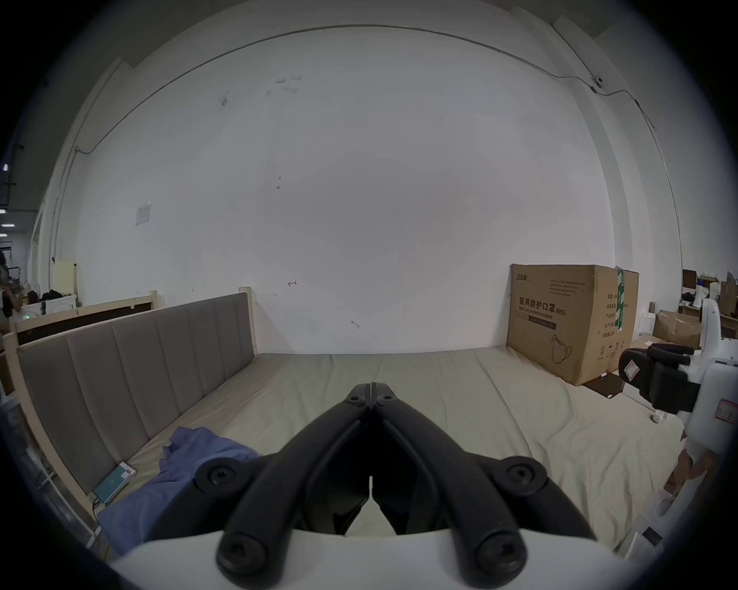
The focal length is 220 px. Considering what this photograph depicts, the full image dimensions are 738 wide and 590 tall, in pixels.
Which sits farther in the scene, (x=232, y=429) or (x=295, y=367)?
(x=295, y=367)

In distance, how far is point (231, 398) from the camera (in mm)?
639

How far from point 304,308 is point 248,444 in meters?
0.770

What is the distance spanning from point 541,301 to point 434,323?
0.582 meters

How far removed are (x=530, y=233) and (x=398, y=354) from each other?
3.631 feet

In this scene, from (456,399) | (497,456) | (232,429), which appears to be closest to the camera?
(497,456)

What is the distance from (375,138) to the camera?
40.60 inches

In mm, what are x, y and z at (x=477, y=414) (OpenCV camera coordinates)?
(334, 367, 559)

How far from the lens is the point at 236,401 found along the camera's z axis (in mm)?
626

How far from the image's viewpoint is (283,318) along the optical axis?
113.1 centimetres

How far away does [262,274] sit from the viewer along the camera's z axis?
43.47 inches

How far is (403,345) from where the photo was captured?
1.156 m

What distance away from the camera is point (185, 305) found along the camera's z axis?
60.5cm

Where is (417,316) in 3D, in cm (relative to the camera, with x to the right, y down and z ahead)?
(25.5, 11.0, 114.2)

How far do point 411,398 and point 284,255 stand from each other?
0.919 m

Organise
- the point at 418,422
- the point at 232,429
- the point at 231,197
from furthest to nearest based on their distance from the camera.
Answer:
1. the point at 231,197
2. the point at 232,429
3. the point at 418,422

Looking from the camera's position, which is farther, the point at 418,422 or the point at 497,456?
the point at 497,456

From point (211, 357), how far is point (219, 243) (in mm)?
717

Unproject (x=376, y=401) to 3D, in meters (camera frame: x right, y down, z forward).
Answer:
(0.003, 0.047, 0.090)

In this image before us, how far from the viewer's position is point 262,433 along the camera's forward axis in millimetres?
490

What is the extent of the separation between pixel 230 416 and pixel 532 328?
1.365 meters

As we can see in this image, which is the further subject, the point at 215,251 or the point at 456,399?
the point at 215,251

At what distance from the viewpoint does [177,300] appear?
3.630ft
